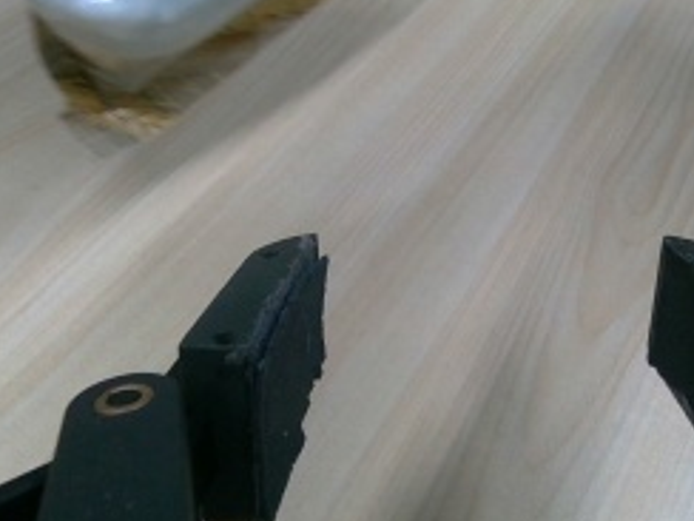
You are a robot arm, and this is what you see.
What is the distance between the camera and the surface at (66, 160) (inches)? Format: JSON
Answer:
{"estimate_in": 8.5}
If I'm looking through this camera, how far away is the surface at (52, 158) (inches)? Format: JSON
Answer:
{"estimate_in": 8.6}
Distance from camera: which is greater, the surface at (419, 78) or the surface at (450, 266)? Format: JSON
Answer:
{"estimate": "surface at (419, 78)"}
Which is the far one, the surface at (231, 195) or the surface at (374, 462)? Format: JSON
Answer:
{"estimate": "surface at (231, 195)"}
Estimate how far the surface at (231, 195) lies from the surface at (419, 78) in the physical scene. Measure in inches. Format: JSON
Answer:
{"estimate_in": 3.4}
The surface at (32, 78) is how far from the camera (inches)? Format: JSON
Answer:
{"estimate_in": 9.5}
